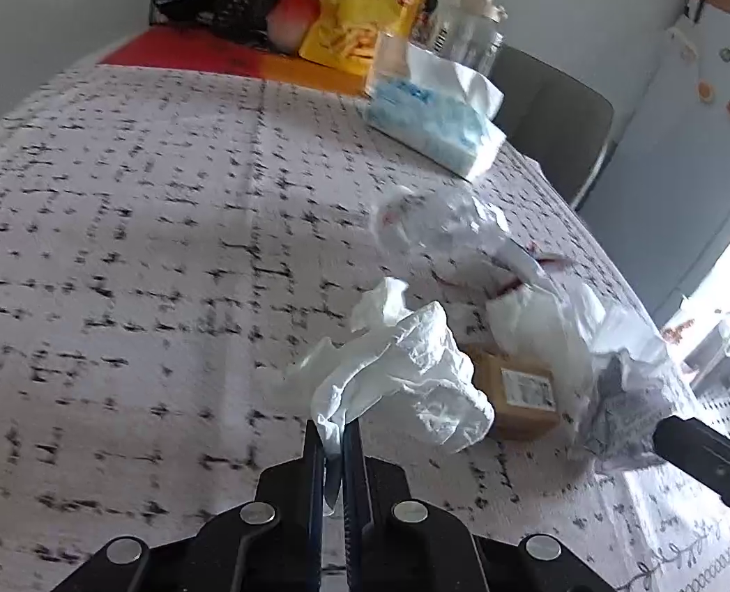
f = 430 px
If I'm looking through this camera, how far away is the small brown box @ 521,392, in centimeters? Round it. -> 19cm.
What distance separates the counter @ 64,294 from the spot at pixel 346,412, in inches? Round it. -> 6in.
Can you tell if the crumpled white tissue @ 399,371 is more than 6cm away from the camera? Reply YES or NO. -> YES.
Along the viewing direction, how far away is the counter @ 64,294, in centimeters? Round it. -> 18cm.
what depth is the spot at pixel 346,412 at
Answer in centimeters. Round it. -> 11cm.
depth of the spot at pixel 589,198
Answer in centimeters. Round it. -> 133cm.
